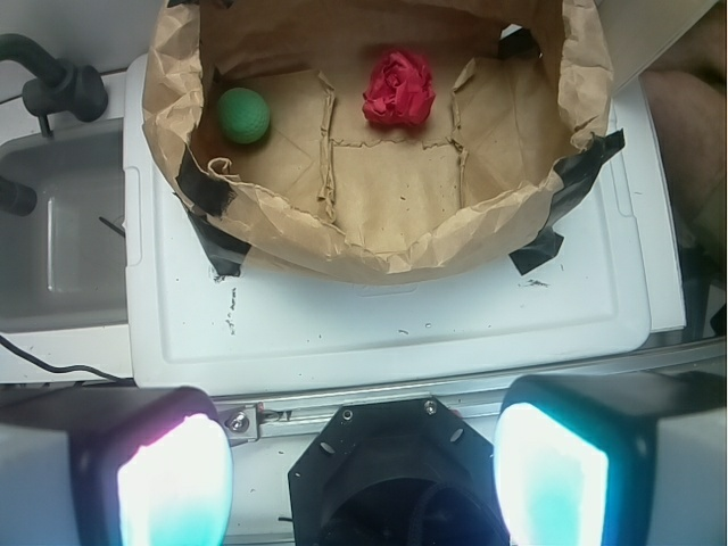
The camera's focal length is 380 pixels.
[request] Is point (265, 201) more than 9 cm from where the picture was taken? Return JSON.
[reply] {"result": true}
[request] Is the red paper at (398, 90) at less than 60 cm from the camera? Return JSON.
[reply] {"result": true}
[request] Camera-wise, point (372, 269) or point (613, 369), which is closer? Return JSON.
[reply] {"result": "point (372, 269)"}
